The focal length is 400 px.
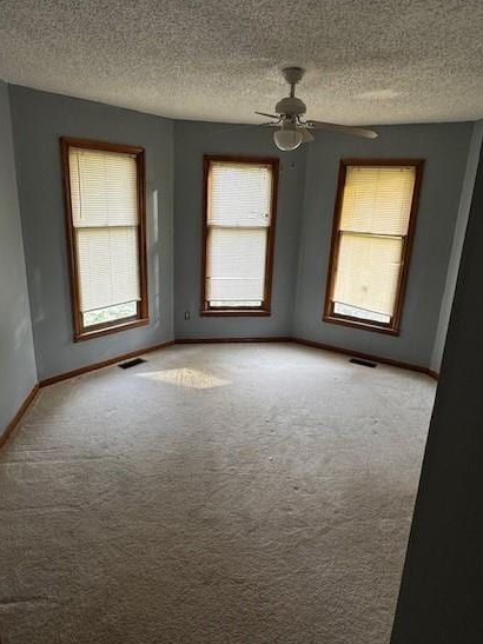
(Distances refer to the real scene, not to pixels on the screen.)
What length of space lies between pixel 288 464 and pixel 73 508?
136cm

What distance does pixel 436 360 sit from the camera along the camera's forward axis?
13.9ft

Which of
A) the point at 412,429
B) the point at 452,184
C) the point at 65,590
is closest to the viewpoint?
the point at 65,590

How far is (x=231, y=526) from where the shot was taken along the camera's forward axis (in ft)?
7.30

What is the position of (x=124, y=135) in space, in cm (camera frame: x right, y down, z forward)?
(-111, -176, 375)

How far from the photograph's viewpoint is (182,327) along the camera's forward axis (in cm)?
487

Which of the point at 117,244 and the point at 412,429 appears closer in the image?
the point at 412,429

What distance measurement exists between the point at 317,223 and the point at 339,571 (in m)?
3.60

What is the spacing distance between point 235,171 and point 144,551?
12.2ft

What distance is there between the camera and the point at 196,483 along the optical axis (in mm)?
2551

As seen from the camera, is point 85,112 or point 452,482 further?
point 85,112

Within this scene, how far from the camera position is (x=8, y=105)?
9.74 ft

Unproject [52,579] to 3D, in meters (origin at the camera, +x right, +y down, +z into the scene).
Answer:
(-0.87, 1.19, 1.88)

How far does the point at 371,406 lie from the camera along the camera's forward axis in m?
3.62

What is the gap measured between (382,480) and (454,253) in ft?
8.13

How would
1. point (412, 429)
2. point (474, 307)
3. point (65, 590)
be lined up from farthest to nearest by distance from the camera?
point (412, 429) → point (65, 590) → point (474, 307)

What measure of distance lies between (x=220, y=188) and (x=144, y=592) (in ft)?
12.4

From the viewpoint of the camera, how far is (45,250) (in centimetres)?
342

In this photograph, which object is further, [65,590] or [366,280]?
[366,280]

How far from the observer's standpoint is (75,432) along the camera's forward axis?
119 inches

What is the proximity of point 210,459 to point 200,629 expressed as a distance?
1130 mm

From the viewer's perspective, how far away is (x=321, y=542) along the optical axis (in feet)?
7.06

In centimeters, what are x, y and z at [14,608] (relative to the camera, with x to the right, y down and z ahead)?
(-97, 123, 175)
